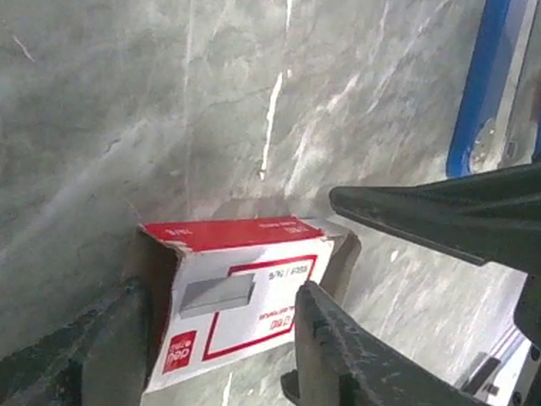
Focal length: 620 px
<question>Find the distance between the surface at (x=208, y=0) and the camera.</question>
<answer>5.3 in</answer>
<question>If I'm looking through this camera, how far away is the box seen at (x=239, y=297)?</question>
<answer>6.3 in</answer>
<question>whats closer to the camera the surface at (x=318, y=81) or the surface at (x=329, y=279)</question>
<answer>the surface at (x=318, y=81)</answer>
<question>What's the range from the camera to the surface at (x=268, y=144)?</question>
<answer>6.9 in</answer>
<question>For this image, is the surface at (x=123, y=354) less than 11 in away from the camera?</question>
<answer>yes</answer>
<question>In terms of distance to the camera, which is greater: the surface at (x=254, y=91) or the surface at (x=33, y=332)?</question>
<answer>the surface at (x=254, y=91)</answer>
